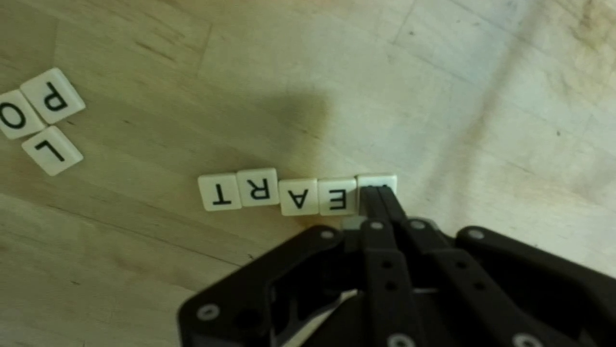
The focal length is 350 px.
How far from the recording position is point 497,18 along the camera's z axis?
0.140 meters

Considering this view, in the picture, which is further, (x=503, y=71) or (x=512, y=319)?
(x=503, y=71)

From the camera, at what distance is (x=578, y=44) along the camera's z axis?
0.144 metres

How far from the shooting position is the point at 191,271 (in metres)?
0.197

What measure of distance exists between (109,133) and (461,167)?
165mm

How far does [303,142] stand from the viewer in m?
0.164

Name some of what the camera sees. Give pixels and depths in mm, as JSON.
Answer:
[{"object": "tile", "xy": [298, 197], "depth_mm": 175}]

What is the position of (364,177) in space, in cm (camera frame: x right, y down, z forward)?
(2.6, 0.1, 17.0)

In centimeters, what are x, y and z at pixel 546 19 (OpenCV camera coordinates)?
(9.3, -6.2, 14.0)

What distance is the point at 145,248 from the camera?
190mm

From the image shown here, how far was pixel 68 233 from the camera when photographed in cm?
18.6

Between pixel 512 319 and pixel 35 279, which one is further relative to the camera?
pixel 35 279

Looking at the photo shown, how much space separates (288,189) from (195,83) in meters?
0.064

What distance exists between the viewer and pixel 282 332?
0.097 m

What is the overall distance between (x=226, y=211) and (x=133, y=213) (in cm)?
4.8

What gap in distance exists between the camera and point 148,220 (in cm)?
18.3

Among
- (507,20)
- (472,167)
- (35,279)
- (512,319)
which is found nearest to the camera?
(512,319)
